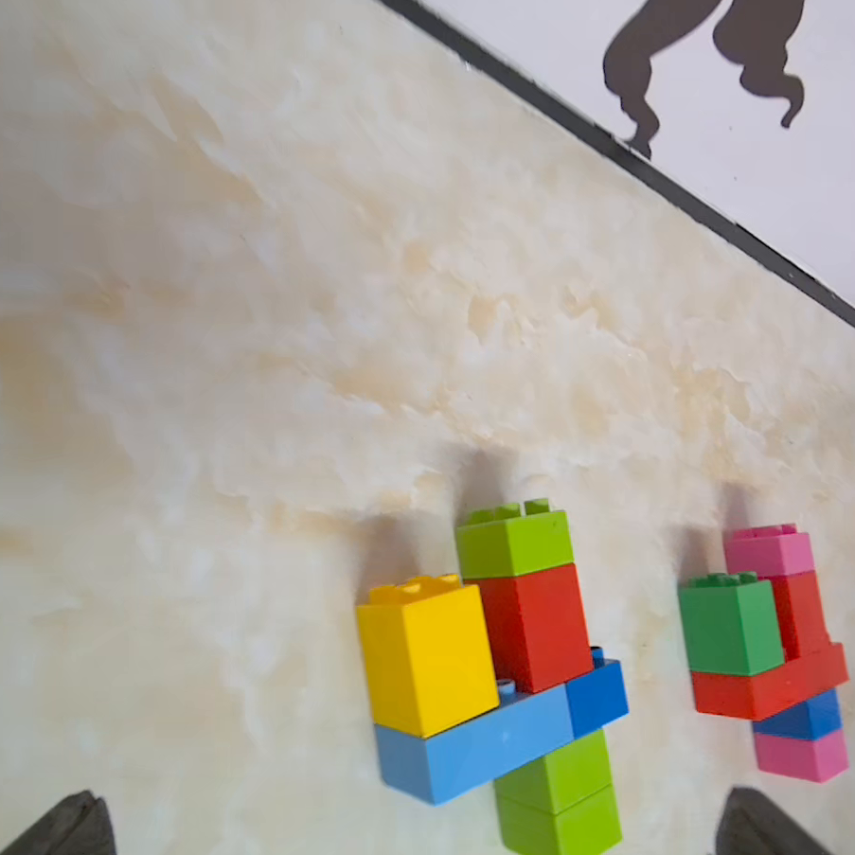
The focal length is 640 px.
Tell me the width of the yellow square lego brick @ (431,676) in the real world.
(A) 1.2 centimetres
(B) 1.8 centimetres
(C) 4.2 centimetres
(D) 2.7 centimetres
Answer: C
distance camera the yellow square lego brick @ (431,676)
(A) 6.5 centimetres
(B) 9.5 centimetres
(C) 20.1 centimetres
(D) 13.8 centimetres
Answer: C
